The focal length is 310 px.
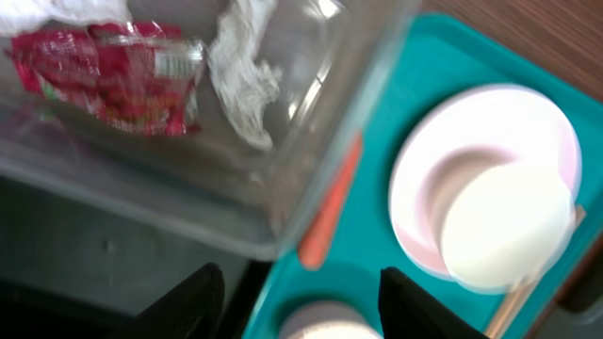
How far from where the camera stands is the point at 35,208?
0.253 meters

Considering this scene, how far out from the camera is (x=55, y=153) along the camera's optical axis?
0.762ft

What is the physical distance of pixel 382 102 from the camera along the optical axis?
0.264 metres

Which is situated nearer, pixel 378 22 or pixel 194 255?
pixel 378 22

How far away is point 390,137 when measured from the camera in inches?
10.78

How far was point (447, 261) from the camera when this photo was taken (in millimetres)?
259

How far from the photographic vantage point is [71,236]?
26.3 cm

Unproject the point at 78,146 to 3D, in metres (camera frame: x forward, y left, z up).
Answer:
(0.238, 0.175, 0.019)

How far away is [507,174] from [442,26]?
13.2 centimetres

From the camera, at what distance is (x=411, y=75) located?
26.0 centimetres

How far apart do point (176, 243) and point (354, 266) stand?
0.566 feet

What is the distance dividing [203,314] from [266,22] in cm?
21.9

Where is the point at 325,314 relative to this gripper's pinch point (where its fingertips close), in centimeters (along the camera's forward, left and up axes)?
(19.5, -2.3, -10.3)

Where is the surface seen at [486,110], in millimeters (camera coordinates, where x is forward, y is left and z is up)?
(264, -160, 52)

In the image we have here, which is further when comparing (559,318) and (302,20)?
(559,318)

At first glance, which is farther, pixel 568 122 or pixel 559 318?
pixel 559 318

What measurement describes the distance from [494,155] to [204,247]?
0.283m

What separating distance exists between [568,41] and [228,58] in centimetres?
30.0

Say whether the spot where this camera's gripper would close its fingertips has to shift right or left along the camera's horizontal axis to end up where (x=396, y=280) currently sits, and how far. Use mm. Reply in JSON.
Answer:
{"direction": "right", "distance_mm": 26}

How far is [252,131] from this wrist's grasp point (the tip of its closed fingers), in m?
0.179

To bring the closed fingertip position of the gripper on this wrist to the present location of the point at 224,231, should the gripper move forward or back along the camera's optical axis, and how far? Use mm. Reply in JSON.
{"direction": "forward", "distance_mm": 83}

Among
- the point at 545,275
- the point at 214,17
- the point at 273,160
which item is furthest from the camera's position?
the point at 545,275

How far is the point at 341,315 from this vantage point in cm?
28.9

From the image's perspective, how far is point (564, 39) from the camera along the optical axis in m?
0.272

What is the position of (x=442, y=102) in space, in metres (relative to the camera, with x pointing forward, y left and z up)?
(0.270, -0.124, 0.061)

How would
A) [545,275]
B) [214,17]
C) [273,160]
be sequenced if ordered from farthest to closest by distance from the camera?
[545,275] → [273,160] → [214,17]

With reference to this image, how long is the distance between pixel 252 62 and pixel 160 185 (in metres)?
0.125
